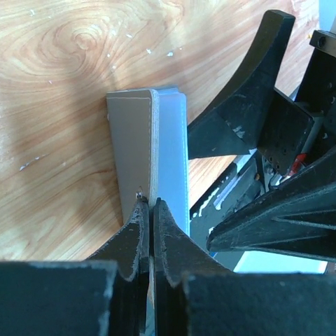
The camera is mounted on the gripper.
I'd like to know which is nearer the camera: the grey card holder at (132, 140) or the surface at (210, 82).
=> Should be the grey card holder at (132, 140).
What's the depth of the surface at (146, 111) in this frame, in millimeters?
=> The depth is 153 millimeters.
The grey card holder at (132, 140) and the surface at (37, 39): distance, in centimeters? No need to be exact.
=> My estimate is 7 centimeters.
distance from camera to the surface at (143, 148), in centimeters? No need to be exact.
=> Looks like 17 centimeters.
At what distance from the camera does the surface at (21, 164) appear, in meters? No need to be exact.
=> 0.16 meters from the camera.
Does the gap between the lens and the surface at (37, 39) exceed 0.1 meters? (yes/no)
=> Yes
